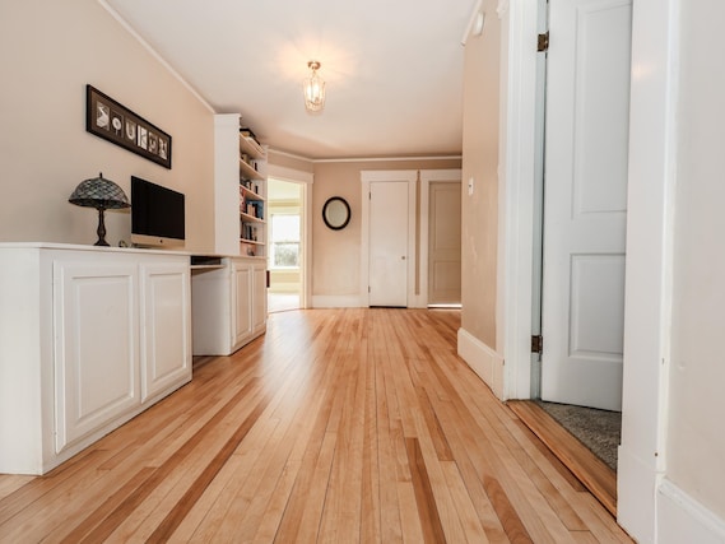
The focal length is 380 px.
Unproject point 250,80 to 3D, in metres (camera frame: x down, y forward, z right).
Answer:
(-1.77, 3.43, -1.04)

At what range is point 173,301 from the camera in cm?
203

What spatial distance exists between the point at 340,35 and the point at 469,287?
2058 mm

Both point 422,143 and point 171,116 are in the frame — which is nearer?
point 171,116

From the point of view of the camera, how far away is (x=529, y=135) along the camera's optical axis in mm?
1875

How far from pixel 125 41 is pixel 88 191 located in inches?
54.3

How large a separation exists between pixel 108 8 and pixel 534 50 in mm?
2575

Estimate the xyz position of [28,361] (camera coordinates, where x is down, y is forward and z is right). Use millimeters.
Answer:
(295, 1192, -1105)

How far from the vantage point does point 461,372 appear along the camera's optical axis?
95.2 inches

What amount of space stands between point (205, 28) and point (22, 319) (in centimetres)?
238

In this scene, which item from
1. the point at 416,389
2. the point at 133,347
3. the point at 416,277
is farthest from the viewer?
the point at 416,277

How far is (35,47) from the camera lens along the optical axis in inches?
70.4

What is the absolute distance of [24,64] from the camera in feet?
5.68

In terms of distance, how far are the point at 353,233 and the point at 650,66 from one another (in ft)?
17.1

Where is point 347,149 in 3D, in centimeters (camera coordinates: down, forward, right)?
(-183, 562, -24)

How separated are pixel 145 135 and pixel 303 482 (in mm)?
2685

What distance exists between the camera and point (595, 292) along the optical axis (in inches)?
70.4

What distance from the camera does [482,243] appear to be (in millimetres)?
2356

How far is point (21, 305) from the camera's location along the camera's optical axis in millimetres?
1185

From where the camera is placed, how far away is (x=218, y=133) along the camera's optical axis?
12.7 ft

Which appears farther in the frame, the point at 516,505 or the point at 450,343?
the point at 450,343

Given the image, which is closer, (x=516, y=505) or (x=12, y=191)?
(x=516, y=505)

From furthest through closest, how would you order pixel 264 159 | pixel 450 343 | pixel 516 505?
pixel 264 159
pixel 450 343
pixel 516 505
